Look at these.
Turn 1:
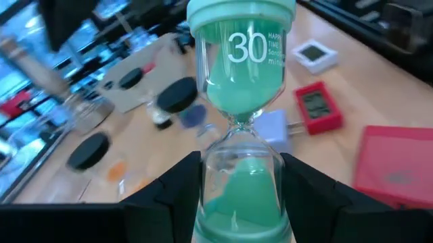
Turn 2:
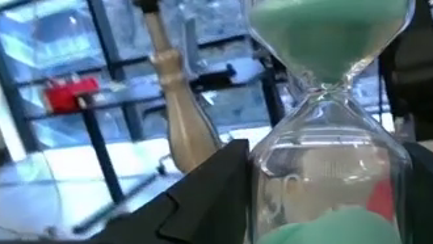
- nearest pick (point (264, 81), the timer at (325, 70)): the timer at (325, 70)
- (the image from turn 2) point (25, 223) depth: 324 centimetres
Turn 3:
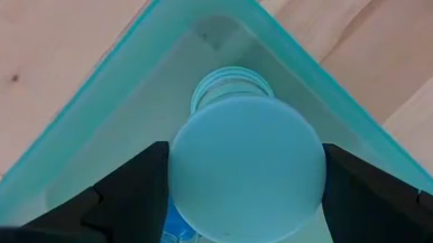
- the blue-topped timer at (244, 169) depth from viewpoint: 10 centimetres
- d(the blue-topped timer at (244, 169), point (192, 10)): 12 centimetres
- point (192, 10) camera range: 20 centimetres
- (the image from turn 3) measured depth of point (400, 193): 7 centimetres
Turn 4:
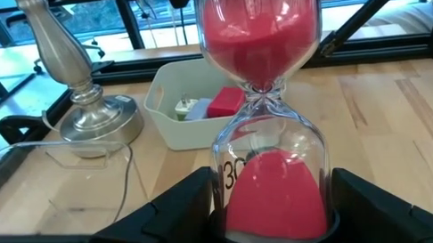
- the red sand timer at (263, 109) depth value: 9 centimetres
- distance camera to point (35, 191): 43 centimetres
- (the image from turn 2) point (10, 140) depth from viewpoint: 497 centimetres
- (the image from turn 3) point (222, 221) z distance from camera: 11 centimetres
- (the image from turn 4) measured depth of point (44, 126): 53 centimetres
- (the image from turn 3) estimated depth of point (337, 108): 20 centimetres
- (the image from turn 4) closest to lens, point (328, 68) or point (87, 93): point (87, 93)
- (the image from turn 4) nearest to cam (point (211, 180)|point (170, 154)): point (211, 180)
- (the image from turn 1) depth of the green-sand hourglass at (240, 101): 9 centimetres
